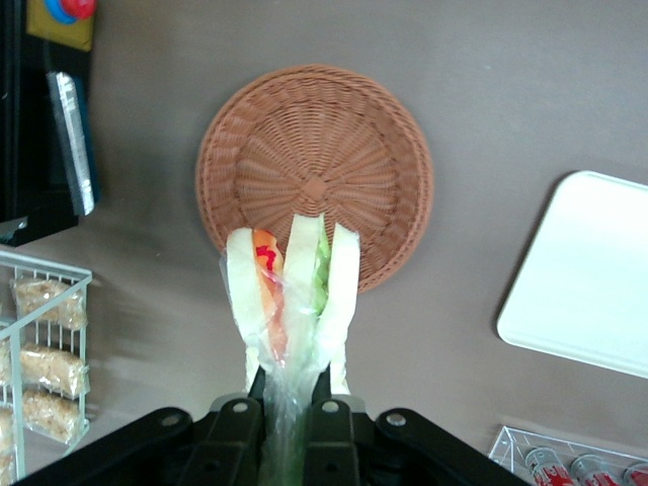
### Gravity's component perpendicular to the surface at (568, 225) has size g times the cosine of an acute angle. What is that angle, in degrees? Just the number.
1

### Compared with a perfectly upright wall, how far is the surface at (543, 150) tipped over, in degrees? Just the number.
90

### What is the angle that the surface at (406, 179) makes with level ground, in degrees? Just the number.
55

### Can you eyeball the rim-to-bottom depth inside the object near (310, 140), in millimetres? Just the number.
45

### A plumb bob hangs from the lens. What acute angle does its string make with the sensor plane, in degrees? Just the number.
72

